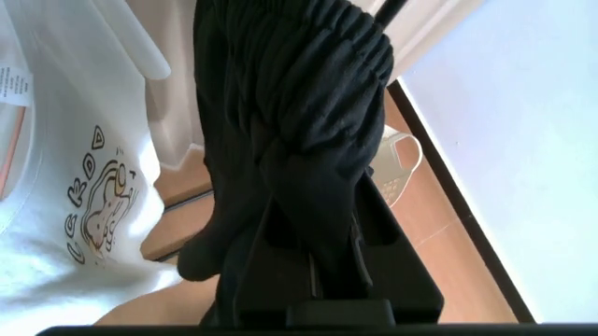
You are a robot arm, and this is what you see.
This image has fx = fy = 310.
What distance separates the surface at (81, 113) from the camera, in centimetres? It's 33.8 cm away.
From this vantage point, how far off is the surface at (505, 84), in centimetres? 116.6 cm.
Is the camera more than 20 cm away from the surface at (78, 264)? yes
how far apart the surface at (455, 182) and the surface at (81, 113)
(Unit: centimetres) The distance is about 160.2 cm.
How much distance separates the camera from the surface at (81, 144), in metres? That's 0.346 m.
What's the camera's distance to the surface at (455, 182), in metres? Around 1.540 m.
